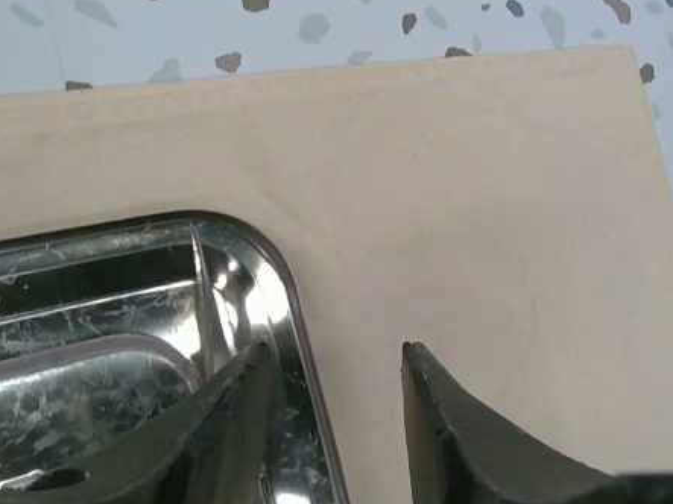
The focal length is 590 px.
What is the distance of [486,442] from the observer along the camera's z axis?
85 mm

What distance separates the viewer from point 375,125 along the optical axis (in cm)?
23.2

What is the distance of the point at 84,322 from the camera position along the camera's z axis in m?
0.190

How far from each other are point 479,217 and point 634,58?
122mm

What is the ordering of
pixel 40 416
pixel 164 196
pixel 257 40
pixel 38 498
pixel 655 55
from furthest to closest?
pixel 655 55, pixel 257 40, pixel 164 196, pixel 40 416, pixel 38 498

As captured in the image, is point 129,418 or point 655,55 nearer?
point 129,418

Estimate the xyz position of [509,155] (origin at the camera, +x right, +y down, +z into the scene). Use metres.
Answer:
(0.074, -0.041, 0.249)

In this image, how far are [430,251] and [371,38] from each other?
9.0 cm

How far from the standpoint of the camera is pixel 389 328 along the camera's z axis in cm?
22.0

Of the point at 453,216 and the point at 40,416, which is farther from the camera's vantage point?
the point at 453,216

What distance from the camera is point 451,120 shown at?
24.3cm

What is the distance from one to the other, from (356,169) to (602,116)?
12.5cm

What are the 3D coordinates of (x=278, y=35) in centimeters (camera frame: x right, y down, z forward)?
(-2.2, -8.3, 22.9)

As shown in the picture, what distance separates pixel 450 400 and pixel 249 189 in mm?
131

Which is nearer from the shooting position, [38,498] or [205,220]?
[38,498]

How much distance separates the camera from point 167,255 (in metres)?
0.198

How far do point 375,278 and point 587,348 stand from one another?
0.326 feet

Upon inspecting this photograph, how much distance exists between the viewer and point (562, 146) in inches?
10.12

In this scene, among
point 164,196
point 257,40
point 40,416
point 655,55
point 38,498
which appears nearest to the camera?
point 38,498

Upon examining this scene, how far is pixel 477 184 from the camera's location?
0.242 meters

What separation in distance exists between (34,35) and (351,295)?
0.457ft

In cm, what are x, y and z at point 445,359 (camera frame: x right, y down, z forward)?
(4.2, 4.1, 22.5)

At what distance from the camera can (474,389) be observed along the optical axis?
8.94 inches
